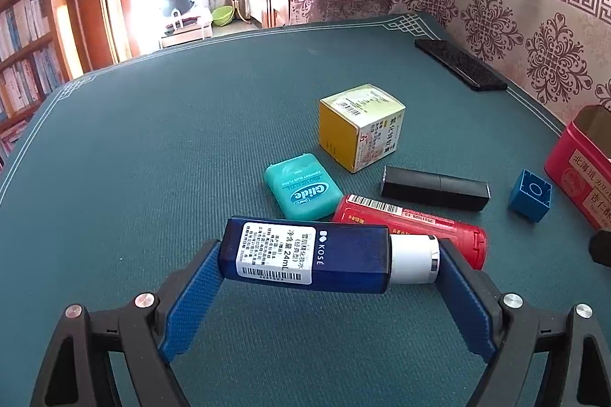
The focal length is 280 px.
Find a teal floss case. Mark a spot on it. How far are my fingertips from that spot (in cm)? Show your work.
Where the fingertips would meet: pixel (325, 238), depth ≈ 13.1 cm
Teal floss case: pixel (303, 187), depth ≈ 18.2 cm
Forward = object depth − fingertip depth = 18.2 − 13.1 = 5.1 cm
Right of the fingertips ≈ -1.4 cm
Down from the fingertips ≈ -2.1 cm
Straight-line distance = √(forward² + right² + down²) = √(5.1² + (-1.4)² + (-2.1)²) = 5.7 cm
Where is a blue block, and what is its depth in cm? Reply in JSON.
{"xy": [531, 196], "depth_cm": 17.2}
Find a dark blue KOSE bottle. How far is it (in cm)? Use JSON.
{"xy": [312, 256], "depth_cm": 10.1}
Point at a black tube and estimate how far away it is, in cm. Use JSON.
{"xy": [436, 188], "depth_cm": 18.5}
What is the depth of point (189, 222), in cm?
17.6
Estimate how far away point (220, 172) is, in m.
0.211
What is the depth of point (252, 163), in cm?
22.0
